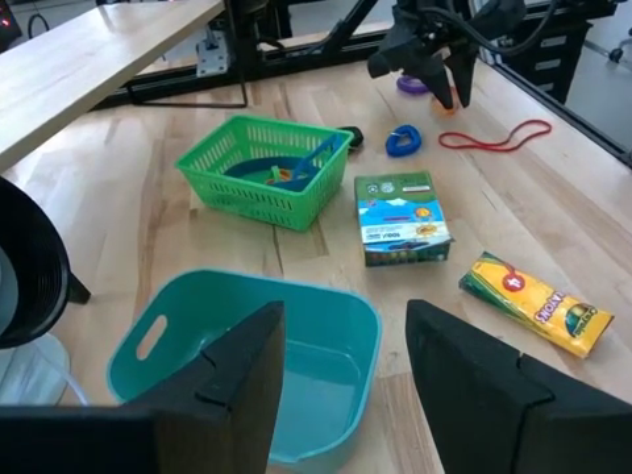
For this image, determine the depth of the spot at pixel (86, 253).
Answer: Around 42.2 cm.
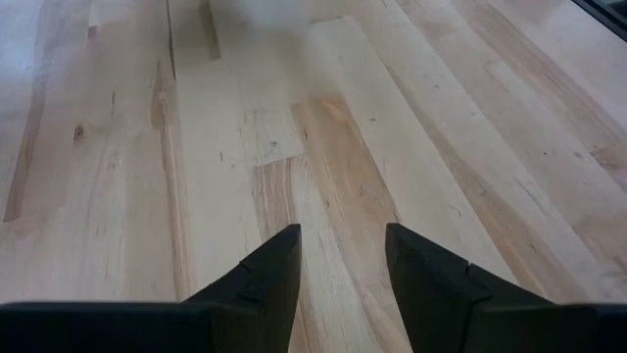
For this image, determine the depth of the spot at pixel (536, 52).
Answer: Around 25.6 cm.
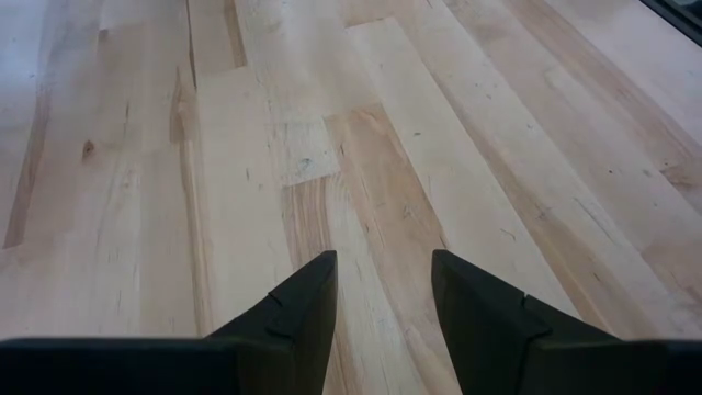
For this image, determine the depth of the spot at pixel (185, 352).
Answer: Around 3.4 cm.
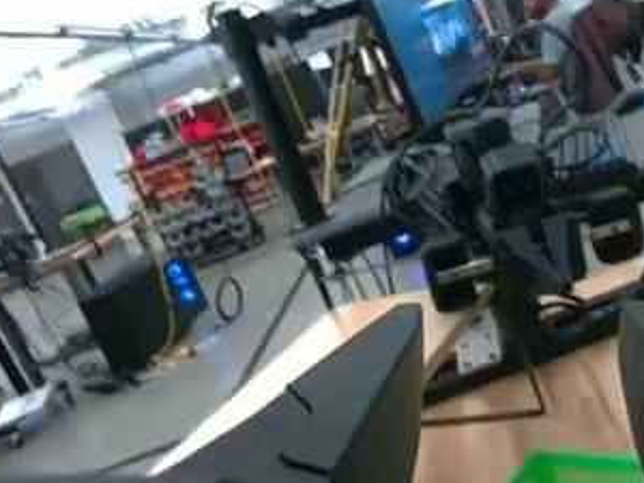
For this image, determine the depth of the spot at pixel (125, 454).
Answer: Around 348.7 cm.
